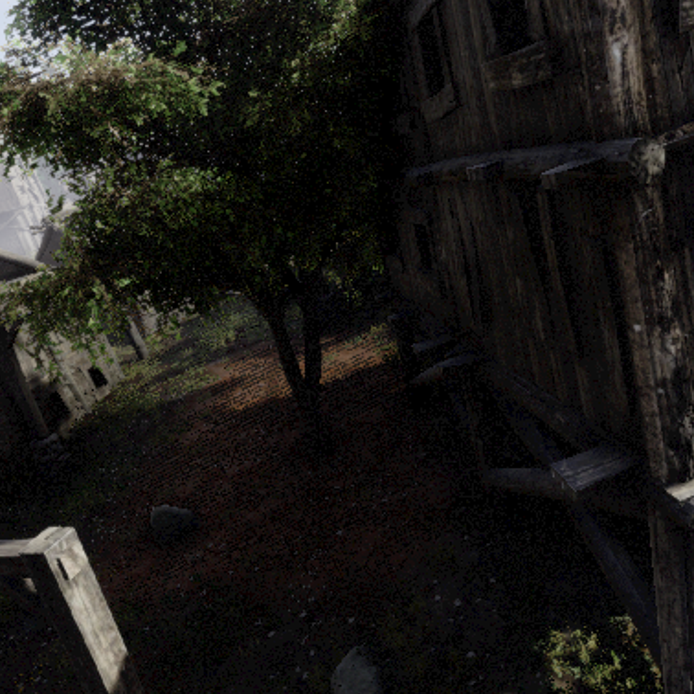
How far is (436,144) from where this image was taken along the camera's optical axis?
8259mm

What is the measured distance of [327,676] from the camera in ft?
28.0

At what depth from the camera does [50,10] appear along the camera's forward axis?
9795 millimetres

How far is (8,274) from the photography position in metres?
21.4

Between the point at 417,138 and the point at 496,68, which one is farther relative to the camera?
the point at 417,138

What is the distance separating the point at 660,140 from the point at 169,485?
13347 mm

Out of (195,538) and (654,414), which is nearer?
(654,414)

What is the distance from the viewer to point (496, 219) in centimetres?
677

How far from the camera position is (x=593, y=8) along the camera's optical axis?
410 centimetres

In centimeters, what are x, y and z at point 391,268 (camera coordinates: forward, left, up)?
(1289, -99, 177)

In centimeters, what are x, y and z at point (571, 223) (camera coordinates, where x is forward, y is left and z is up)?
(521, -201, 113)

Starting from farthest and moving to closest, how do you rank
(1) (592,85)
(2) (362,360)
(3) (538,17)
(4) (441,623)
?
(2) (362,360) → (4) (441,623) → (3) (538,17) → (1) (592,85)

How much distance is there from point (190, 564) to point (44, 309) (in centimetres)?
599

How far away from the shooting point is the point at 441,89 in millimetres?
7809

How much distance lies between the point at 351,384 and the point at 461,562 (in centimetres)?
798

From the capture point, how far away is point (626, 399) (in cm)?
518

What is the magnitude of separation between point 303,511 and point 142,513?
4.27 meters

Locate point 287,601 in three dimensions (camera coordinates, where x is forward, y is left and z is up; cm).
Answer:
(1017, 100, -422)

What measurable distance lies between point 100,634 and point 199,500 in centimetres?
930

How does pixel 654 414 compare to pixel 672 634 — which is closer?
pixel 654 414

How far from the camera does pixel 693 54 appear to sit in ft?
14.1

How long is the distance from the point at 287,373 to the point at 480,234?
23.0 feet

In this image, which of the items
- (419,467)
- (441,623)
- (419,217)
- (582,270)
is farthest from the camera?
(419,467)
